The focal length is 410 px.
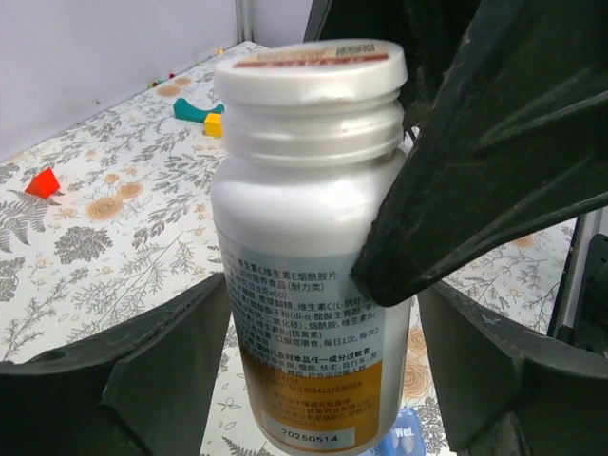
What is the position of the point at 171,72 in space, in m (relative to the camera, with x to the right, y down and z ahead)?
(-0.250, -0.294, 0.791)

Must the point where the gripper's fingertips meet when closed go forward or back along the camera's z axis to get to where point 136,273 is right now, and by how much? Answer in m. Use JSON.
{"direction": "forward", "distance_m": 0.311}

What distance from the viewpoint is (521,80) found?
0.070m

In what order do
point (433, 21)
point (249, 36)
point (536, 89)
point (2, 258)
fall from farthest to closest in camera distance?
point (249, 36) > point (2, 258) > point (433, 21) > point (536, 89)

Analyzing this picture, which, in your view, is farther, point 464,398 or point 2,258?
point 2,258

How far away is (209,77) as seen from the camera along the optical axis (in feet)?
2.514

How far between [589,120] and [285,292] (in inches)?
2.87

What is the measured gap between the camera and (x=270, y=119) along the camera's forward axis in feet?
0.249

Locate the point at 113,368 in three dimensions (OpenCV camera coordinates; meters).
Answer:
(-0.031, 0.023, 0.069)

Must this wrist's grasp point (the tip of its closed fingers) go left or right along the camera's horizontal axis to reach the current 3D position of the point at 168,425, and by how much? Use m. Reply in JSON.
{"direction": "left", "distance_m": 0.037}

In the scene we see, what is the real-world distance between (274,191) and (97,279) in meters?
0.436

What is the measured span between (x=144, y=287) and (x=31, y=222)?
0.589ft

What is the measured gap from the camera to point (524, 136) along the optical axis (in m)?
0.075

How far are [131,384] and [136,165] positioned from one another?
56.2cm

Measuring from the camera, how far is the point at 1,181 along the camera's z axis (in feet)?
1.821

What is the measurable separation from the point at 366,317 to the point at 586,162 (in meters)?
0.059

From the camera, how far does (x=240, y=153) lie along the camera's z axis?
8.3cm

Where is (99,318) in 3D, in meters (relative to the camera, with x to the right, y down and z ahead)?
(-0.205, 0.091, 0.421)

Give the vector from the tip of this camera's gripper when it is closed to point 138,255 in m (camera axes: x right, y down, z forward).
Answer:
(-0.196, 0.011, 0.330)

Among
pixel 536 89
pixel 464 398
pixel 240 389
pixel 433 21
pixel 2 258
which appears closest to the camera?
pixel 536 89

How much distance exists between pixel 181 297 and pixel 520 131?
95 millimetres

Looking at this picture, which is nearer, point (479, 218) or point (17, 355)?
point (479, 218)

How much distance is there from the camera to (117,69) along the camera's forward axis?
69.4 cm

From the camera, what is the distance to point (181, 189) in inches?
21.91

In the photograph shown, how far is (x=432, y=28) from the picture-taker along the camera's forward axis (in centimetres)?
12.1

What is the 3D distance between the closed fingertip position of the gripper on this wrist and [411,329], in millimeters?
305

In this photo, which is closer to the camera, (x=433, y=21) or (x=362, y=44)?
(x=362, y=44)
